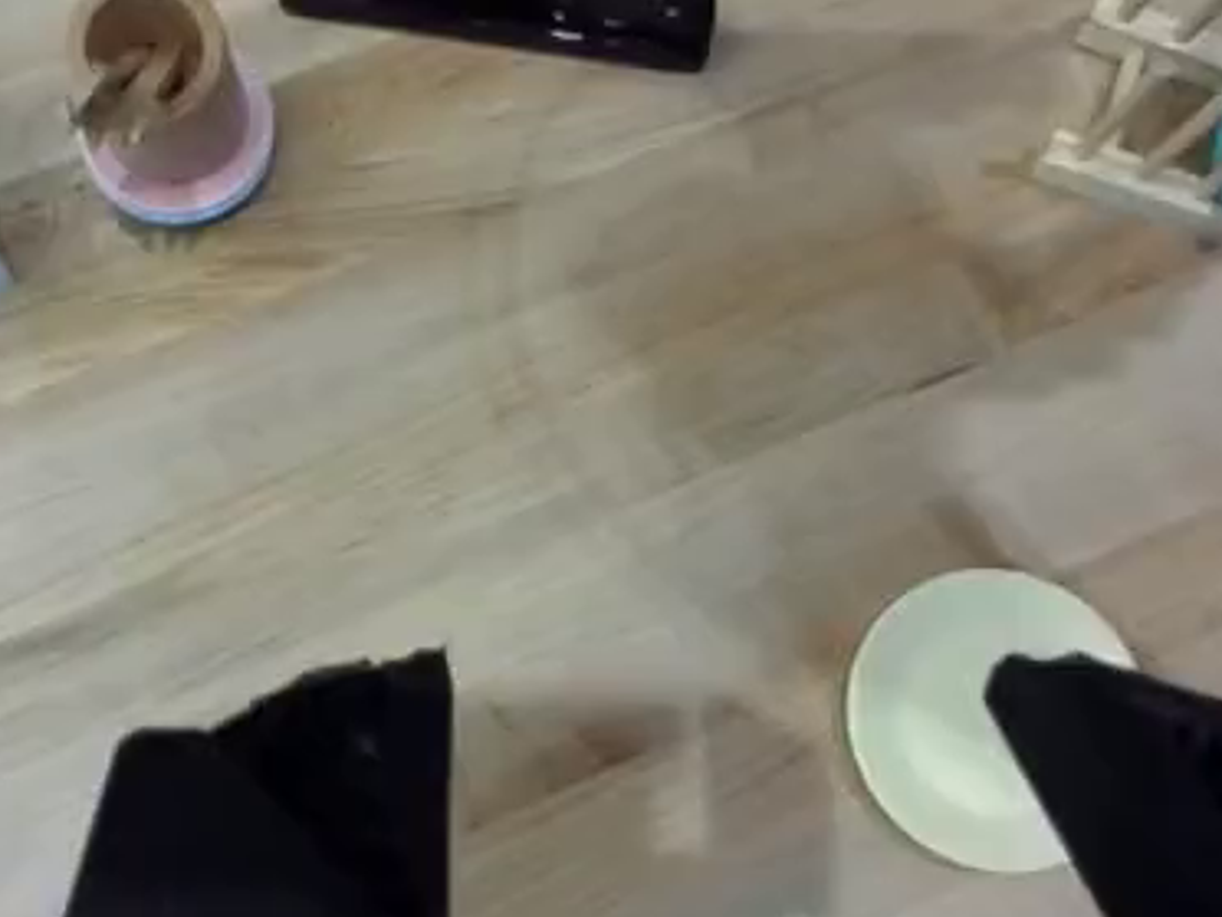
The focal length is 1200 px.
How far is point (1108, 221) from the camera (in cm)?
50.1
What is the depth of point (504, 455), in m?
0.48
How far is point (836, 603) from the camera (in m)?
0.47
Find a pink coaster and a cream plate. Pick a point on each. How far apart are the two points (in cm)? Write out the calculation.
Pink coaster: pixel (179, 205), depth: about 48.2 cm
Cream plate: pixel (980, 616), depth: about 46.2 cm
Offset in the image plane: about 35.5 cm
Depth offset = 48.2 - 46.2 = 2.0 cm
Distance = sqrt(offset in the image plane^2 + depth offset^2) = sqrt(35.5^2 + 2.0^2) = 35.6 cm
